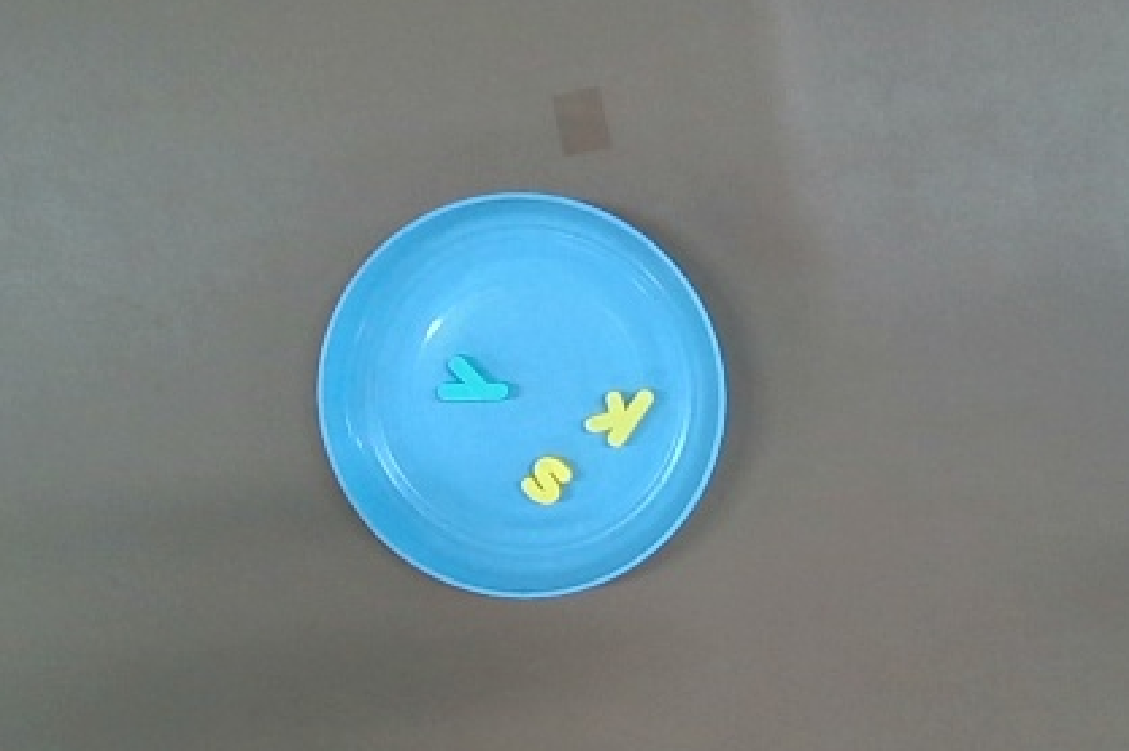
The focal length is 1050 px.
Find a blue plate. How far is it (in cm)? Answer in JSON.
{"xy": [519, 366], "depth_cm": 52.5}
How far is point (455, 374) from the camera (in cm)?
52.1
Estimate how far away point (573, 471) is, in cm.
53.1
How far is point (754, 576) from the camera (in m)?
0.546
